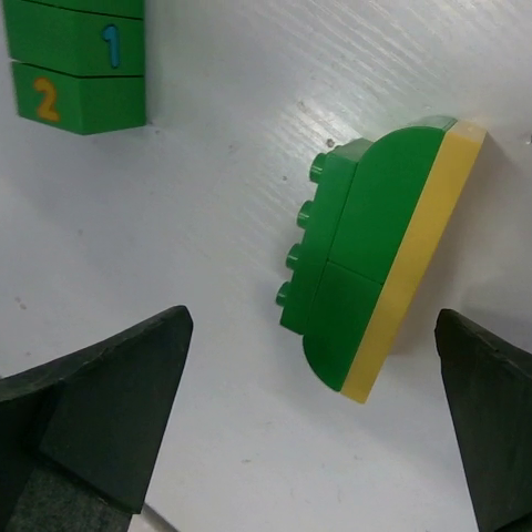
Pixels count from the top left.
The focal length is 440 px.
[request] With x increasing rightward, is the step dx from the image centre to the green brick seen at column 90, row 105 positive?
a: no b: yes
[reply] a
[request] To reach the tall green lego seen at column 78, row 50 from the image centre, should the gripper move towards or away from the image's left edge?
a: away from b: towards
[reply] b
